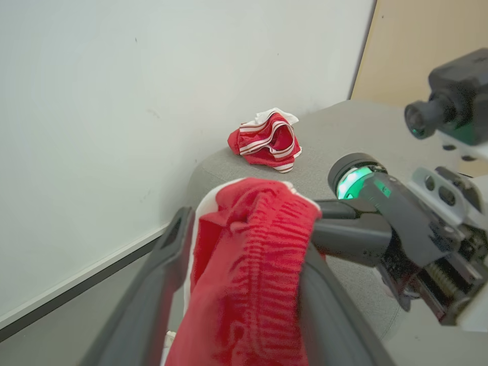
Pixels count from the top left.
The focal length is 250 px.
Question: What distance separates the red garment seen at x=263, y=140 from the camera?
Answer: 56.5 centimetres

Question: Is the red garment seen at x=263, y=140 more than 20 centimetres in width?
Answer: No

